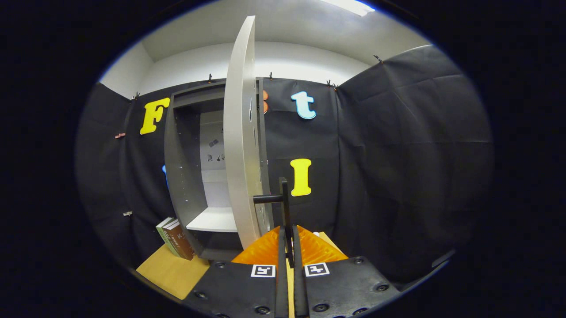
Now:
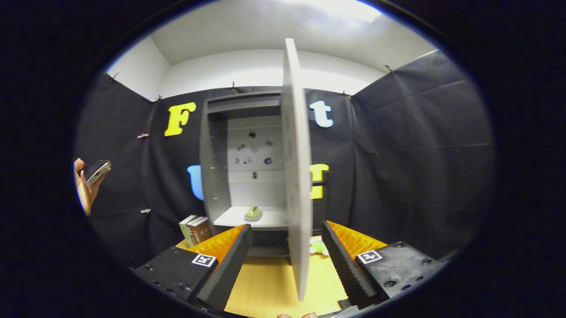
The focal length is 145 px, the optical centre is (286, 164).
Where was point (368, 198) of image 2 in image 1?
[355, 195]
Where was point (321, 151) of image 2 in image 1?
[303, 145]
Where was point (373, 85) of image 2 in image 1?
[360, 76]
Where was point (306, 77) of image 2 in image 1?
[289, 68]
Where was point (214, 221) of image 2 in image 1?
[187, 225]
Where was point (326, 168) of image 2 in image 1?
[309, 162]
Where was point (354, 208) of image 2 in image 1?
[340, 206]
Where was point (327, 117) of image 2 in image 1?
[310, 108]
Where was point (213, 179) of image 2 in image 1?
[182, 179]
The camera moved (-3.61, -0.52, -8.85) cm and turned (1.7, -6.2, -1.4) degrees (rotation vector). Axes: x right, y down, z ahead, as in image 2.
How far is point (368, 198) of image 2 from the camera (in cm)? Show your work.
Same point in image 1: (355, 195)
Lens distortion: too large to triangulate
Depth ~ 106.2 cm
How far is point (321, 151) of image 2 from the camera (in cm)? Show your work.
Same point in image 1: (303, 145)
Lens distortion: small
With the camera's turn undone = (303, 145) rotated by (-1.7, 6.2, 1.4) degrees = (320, 150)
Parallax in x = 320 - 321 = -1 px, too small to triangulate
Depth ~ 116.3 cm
